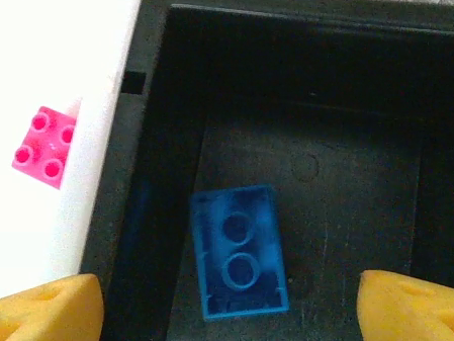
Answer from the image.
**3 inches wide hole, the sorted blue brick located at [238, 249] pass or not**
Yes.

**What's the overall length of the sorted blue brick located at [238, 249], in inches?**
1.8

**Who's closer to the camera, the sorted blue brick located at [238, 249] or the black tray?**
black tray

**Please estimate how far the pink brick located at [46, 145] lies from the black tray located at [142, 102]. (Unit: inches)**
3.4

